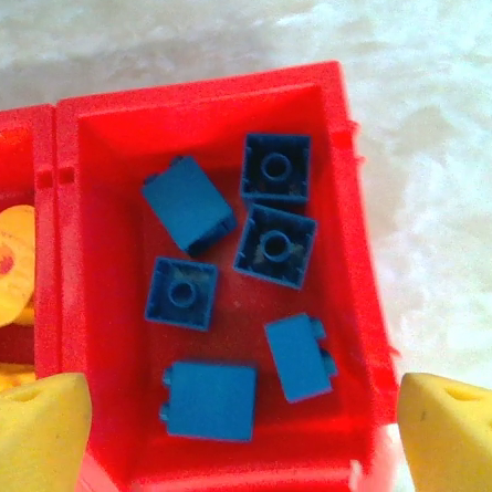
Prompt: Distance from the end of the fingers to the red tray near (115, 138), please. (in cm)
Response: 14.4

Prompt: Distance from the end of the fingers to the blue brick near (275, 248), please. (in cm)
Response: 11.7

